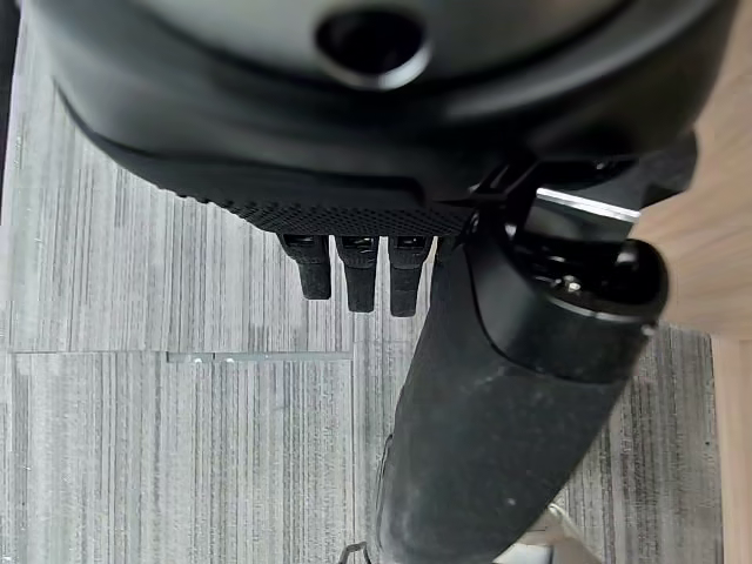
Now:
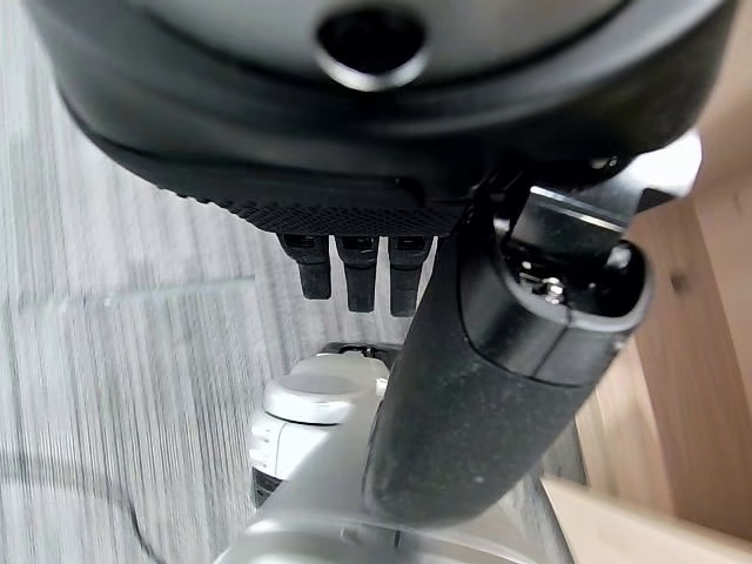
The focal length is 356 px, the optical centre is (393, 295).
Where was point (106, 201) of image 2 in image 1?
[237, 270]
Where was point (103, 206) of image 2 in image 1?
[235, 274]
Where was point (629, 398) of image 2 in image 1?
out of view
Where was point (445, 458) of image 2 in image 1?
on the gripper
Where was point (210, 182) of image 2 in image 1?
on the gripper
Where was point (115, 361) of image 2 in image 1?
[231, 412]
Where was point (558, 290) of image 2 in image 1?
on the gripper
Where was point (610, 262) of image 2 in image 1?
on the gripper
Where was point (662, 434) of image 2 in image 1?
out of view
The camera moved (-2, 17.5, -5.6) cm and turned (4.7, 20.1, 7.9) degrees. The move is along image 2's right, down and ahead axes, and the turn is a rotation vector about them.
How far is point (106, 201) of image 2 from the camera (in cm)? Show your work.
In image 1: (237, 270)
Lens distortion: small
With the camera's turn undone = (237, 270) rotated by (-4.7, -20.1, -7.9) degrees = (52, 334)
Disparity in y = 334 - 201 = 133 px
Pixels from centre = 334 - 295 = 39 px
Depth = (focal length * move down - pixels from centre * move ahead) / disparity = (356 * 17.5 - 39 * (-5.6)) / 133 = (6230 - (-218.4)) / 133 = 6448.4 / 133 = 48.5 cm
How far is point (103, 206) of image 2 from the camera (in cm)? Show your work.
In image 1: (235, 274)
Lens distortion: small
With the camera's turn undone = (235, 274) rotated by (-4.7, -20.1, -7.9) degrees = (49, 340)
Disparity in y = 340 - 206 = 134 px
Pixels from centre = 340 - 295 = 45 px
Depth = (focal length * move down - pixels from centre * move ahead) / disparity = (356 * 17.5 - 45 * (-5.6)) / 134 = (6230 - (-252)) / 134 = 6482 / 134 = 48.4 cm
